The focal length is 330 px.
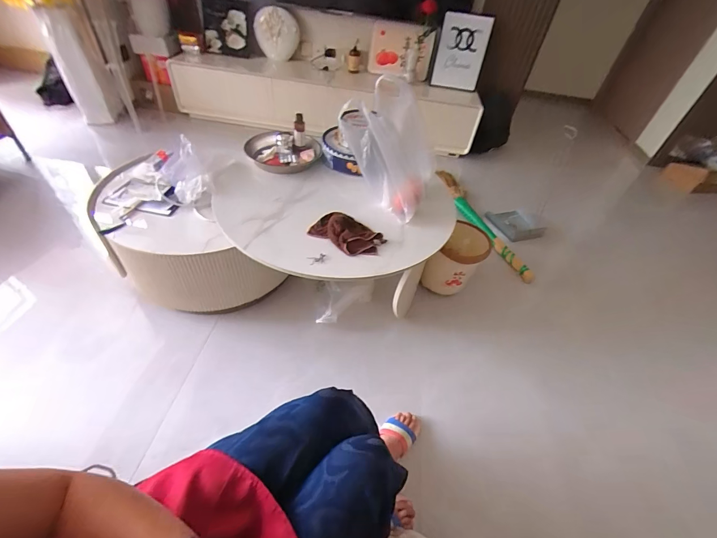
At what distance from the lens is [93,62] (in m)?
1.858

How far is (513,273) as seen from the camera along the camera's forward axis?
155.5 cm

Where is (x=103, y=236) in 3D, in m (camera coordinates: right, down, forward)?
(-0.790, -0.101, 1.030)

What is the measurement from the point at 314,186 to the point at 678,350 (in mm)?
1815

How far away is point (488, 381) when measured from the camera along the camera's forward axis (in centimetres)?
113.8

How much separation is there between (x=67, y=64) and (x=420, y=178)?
214.9 cm

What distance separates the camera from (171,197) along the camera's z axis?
113.4 centimetres

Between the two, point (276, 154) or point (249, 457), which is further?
point (276, 154)

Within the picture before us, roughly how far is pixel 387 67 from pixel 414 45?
223 mm

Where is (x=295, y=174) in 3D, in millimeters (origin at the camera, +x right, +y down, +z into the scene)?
(-223, -335, 1172)

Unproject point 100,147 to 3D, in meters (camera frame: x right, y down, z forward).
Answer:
(-1.753, -0.826, 2.258)

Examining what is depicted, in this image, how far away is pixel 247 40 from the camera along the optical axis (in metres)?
2.102

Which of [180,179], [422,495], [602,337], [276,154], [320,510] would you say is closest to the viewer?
[320,510]

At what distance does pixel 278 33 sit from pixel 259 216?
1596mm

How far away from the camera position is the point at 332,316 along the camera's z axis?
1210 mm

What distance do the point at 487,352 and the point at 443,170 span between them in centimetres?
144.1

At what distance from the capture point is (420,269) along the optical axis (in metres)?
1.249

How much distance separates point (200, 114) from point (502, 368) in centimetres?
232.7

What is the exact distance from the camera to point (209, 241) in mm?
1015

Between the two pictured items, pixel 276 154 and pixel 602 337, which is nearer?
pixel 276 154

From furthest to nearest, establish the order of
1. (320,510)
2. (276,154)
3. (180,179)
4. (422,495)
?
(276,154) → (180,179) → (422,495) → (320,510)

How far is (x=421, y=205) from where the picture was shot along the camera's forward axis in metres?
1.062

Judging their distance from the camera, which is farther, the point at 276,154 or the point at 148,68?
the point at 148,68
